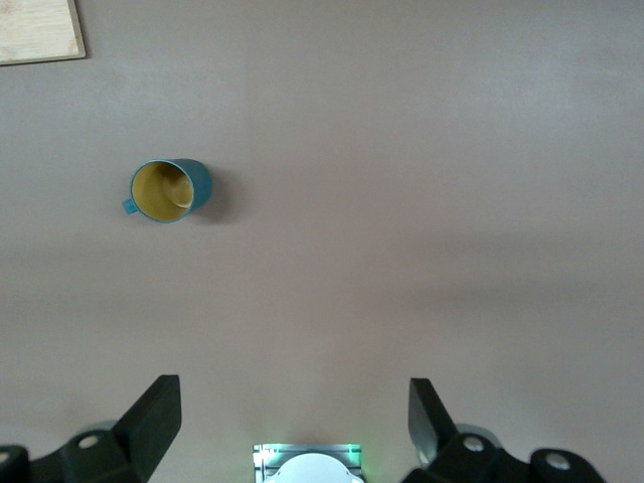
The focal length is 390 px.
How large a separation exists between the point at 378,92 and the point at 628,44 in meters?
0.351

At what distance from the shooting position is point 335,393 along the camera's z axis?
2.220ft

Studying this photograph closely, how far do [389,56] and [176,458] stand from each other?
30.30 inches

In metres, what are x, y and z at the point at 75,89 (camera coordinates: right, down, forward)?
(-0.355, -0.220, 0.551)

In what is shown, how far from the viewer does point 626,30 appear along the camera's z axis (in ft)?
1.753

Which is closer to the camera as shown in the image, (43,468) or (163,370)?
(43,468)

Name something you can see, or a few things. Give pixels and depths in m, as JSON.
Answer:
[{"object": "cup", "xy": [168, 189], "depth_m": 0.585}]

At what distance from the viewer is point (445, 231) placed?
0.605 meters

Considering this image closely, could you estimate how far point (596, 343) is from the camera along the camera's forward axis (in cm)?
65.3

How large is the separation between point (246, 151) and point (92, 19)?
269 mm

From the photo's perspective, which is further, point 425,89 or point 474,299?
point 474,299

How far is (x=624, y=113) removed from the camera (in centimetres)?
56.1

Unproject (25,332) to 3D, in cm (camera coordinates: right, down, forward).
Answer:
(-50.0, 15.0, 64.5)

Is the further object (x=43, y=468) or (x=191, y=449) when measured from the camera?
(x=191, y=449)

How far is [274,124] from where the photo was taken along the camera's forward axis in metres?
0.564

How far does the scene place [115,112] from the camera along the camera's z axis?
0.560 metres

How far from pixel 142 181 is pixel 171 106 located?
125mm

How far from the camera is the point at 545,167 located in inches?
22.83
